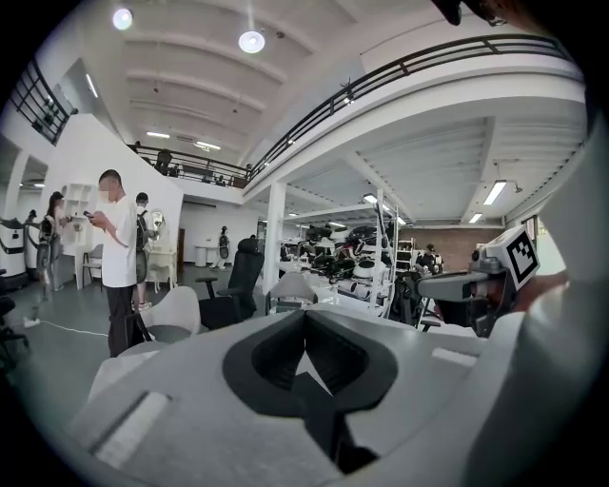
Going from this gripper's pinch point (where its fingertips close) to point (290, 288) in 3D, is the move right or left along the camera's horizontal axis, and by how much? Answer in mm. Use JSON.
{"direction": "left", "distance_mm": 155}

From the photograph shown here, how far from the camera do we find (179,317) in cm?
67.4

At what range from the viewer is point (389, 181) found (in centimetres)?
280.1

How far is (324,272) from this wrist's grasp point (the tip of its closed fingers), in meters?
1.738

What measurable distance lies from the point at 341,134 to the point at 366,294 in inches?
75.34

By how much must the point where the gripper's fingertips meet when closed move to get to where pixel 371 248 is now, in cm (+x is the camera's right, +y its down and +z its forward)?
(65.3, 3.3, 122.2)

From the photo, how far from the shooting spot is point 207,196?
155.12 inches

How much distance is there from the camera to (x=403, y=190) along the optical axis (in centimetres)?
308.7

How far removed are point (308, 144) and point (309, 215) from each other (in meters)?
1.142

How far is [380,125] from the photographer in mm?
1187

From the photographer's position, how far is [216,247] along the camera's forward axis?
4949 millimetres

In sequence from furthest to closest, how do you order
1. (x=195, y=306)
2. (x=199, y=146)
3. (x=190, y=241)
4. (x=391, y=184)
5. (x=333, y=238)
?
1. (x=199, y=146)
2. (x=190, y=241)
3. (x=391, y=184)
4. (x=333, y=238)
5. (x=195, y=306)

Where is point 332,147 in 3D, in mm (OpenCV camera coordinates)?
(374, -1212, 1685)

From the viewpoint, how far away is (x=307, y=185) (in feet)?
11.615

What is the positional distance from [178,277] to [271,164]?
12.054ft

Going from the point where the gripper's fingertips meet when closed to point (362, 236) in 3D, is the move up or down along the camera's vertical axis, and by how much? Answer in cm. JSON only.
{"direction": "up", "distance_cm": 9.3}

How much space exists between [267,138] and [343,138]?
4578 millimetres

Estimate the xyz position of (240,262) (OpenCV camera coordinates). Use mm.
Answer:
(-719, 261, 1534)

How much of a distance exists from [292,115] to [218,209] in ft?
13.623

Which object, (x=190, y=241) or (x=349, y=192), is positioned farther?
(x=190, y=241)

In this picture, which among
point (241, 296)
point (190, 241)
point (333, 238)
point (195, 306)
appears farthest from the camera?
point (190, 241)

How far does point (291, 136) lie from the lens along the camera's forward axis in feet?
9.661

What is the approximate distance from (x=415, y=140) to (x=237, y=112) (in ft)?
20.591

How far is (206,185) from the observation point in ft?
12.688

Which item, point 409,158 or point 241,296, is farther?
point 409,158

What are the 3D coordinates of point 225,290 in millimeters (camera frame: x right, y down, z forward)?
(-614, 400, 1017)

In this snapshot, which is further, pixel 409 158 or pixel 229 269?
pixel 229 269
